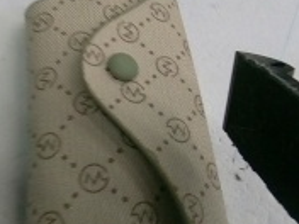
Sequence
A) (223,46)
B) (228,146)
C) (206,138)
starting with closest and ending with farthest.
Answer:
1. (206,138)
2. (228,146)
3. (223,46)

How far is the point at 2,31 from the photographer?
0.15 meters

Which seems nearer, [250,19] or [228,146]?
[228,146]

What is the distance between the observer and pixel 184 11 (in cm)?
18.7

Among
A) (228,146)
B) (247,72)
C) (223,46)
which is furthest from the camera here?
(223,46)

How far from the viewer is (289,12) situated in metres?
0.21

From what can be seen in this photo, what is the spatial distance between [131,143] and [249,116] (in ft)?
0.13

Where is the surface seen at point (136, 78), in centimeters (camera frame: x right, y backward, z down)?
(-0.5, -13.8, -1.2)

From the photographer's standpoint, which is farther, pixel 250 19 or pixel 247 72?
pixel 250 19

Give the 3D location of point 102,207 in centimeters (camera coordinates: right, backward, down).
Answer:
(-1.5, -11.6, 3.0)

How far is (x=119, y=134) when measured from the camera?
5.03 inches

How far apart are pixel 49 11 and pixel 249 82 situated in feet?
0.28

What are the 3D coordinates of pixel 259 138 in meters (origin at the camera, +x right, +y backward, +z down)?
(0.028, -0.106, 0.007)

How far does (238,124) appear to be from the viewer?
11.6 centimetres

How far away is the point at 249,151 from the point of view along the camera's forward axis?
0.365 feet

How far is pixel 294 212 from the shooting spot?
0.312ft

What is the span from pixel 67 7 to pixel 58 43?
19mm

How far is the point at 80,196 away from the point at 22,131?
0.118 feet

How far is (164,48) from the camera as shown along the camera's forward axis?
150 mm

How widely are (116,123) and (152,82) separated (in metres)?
0.02

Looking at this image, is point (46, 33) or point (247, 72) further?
point (46, 33)

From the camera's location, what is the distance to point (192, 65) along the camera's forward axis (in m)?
0.15

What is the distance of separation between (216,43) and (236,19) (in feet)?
0.07
